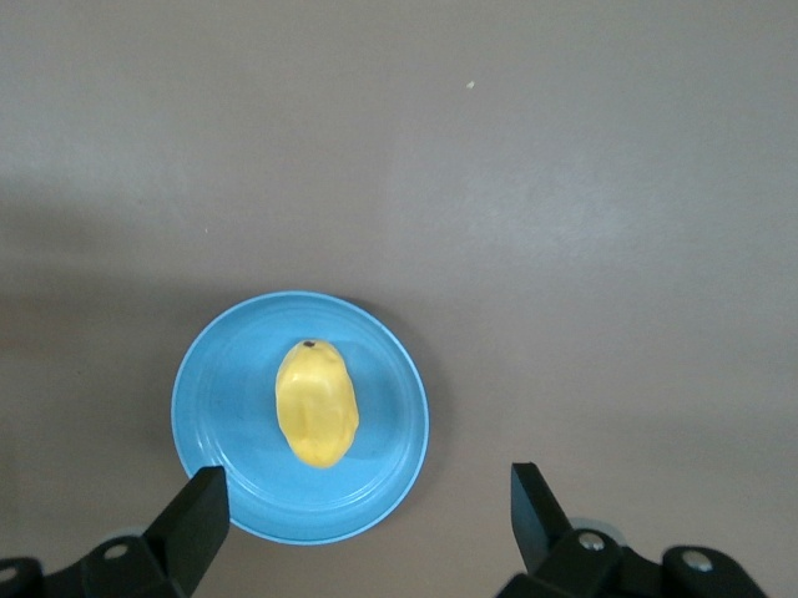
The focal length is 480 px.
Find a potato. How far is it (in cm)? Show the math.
Position in the image: (316, 405)
Endpoints: (304, 342), (327, 467)
Span in the image = √((327 − 304)² + (467 − 342)²) = 127 px
Real span ≈ 8.8 cm
Depth = focal length × real span / span in the image = 480 × 8.8 / 127 = 33.3 cm
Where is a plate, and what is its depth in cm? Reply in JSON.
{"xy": [226, 386], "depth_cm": 38.2}
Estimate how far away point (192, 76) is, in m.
0.369
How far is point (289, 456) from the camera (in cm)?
38.4
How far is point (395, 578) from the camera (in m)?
0.394
